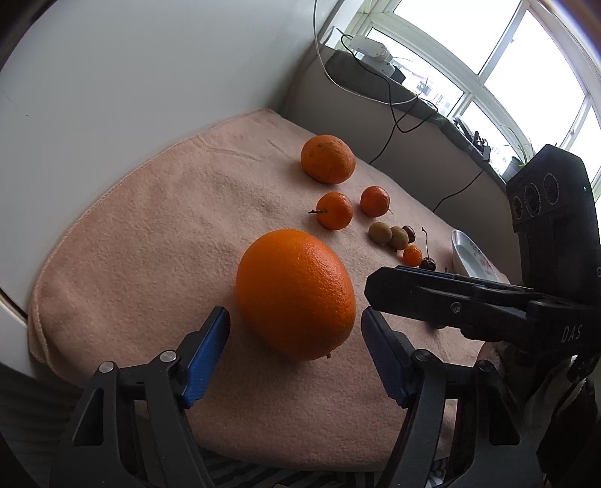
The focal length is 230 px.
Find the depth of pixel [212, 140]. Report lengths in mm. 237 mm.
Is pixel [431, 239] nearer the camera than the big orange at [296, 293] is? No.
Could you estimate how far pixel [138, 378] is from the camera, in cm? 6.1 cm.
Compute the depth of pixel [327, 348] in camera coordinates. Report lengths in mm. 105 mm.
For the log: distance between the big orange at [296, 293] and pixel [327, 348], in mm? 34 mm.
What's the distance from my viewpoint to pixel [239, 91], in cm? 25.7 cm.
